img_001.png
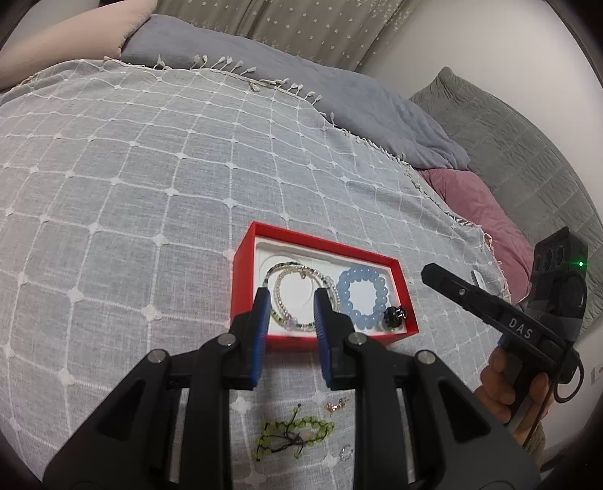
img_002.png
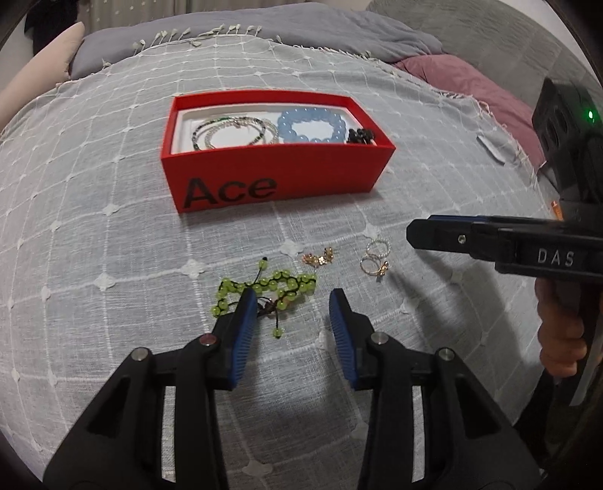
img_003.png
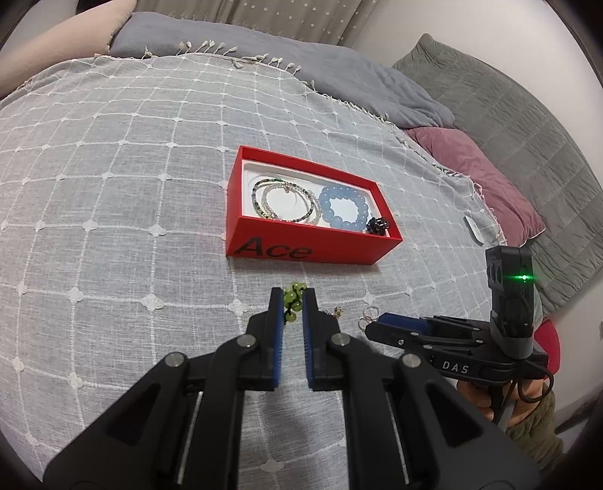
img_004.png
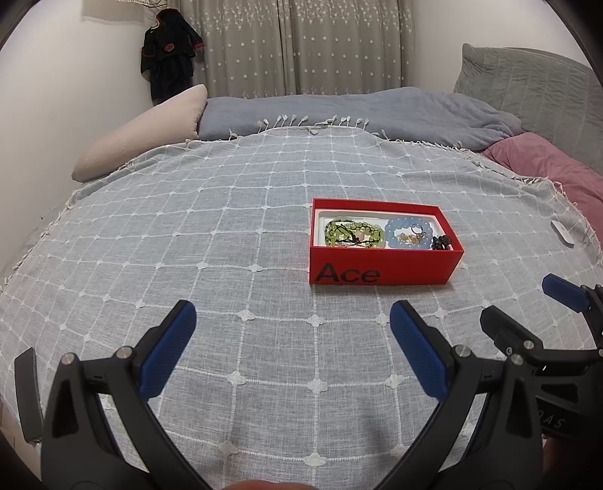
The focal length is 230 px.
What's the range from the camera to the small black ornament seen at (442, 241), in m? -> about 0.228 m
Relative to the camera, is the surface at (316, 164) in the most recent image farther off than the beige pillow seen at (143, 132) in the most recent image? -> no
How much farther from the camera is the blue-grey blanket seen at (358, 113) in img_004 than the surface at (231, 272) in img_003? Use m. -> 0.572 m
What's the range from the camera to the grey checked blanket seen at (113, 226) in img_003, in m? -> about 0.170 m
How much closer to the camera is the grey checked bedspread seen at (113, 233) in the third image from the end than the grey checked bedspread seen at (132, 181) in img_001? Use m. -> 0.067 m
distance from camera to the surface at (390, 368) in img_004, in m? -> about 0.176 m
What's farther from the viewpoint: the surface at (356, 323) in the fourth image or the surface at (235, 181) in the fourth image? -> the surface at (235, 181) in the fourth image
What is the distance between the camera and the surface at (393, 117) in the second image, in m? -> about 0.330 m
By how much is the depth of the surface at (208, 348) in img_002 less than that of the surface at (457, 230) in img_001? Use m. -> 0.500 m
